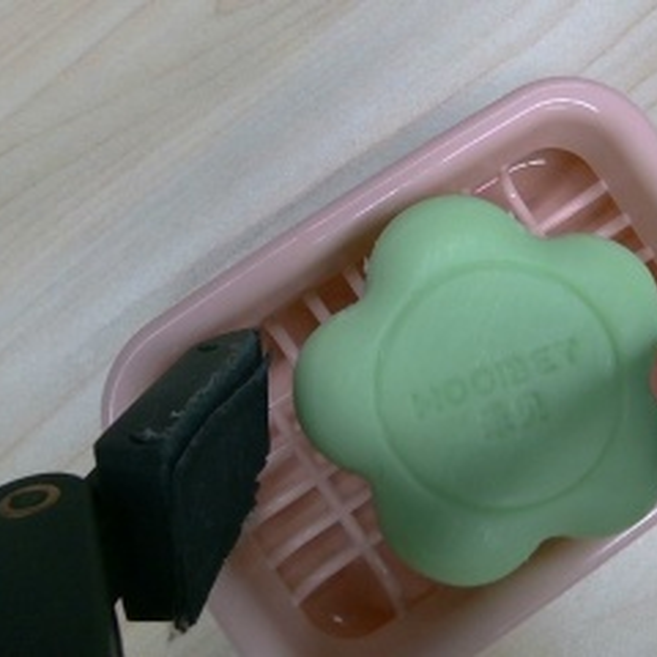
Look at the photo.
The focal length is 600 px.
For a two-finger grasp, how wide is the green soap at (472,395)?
5.7 cm
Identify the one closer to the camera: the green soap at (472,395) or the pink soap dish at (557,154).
The green soap
